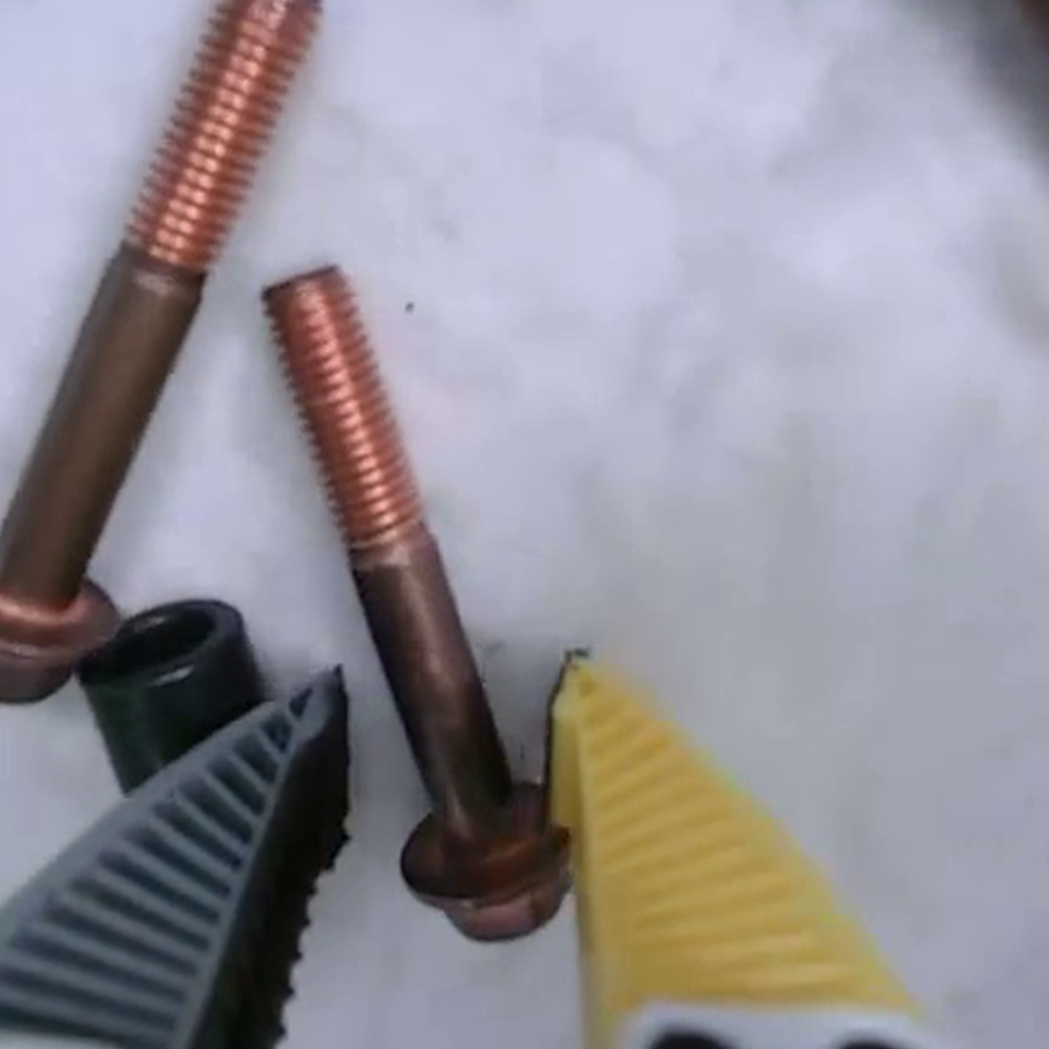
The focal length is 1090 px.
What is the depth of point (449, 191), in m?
0.115
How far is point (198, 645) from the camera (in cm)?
12.7
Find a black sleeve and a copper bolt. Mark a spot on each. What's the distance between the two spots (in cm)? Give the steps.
Black sleeve: pixel (170, 671), depth ≈ 12.3 cm
Copper bolt: pixel (391, 563), depth ≈ 12.1 cm
Gap in the image plane ≈ 2.8 cm
Depth gap = 12.3 − 12.1 = 0.2 cm
Distance = √(gap in the image plane² + depth gap²) = √(2.8² + 0.2²) = 2.8 cm
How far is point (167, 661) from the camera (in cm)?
12.5
